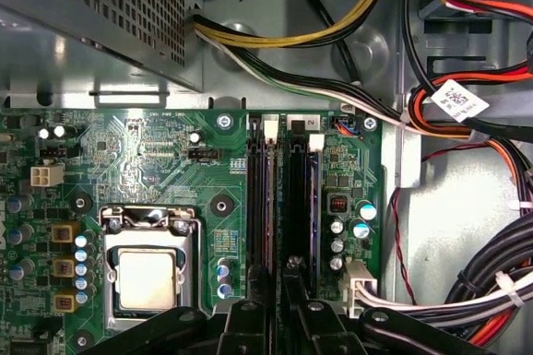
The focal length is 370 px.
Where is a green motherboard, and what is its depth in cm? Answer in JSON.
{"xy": [49, 179], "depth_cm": 18.3}
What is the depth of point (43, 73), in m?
0.122
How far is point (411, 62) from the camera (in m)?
0.128
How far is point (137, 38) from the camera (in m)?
0.104
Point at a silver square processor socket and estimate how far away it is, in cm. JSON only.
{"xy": [146, 271], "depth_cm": 18.6}
